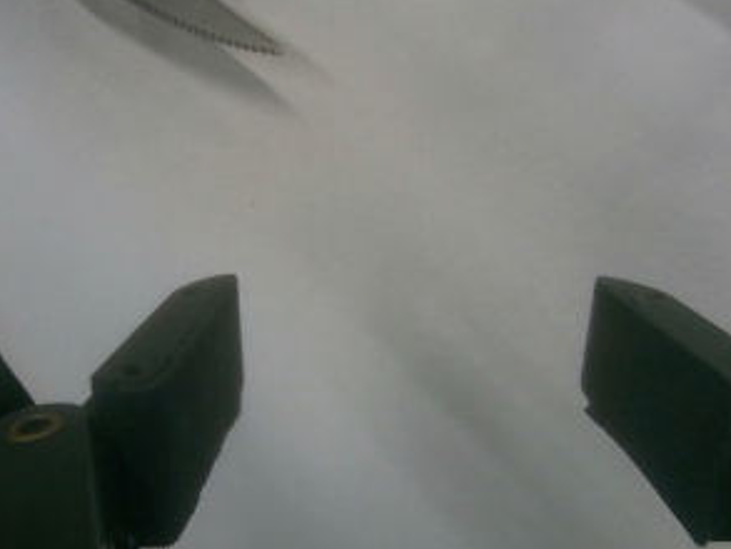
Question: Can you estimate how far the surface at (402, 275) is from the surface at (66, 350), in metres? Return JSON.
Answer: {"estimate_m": 0.108}

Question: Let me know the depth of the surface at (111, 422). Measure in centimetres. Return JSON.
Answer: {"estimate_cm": 6.5}

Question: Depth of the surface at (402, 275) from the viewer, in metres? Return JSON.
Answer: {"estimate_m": 0.165}

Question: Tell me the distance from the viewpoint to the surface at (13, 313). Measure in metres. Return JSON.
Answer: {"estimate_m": 0.174}

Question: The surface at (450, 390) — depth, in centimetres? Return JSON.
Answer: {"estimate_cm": 15.6}

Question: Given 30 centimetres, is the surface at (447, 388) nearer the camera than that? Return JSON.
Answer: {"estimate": true}

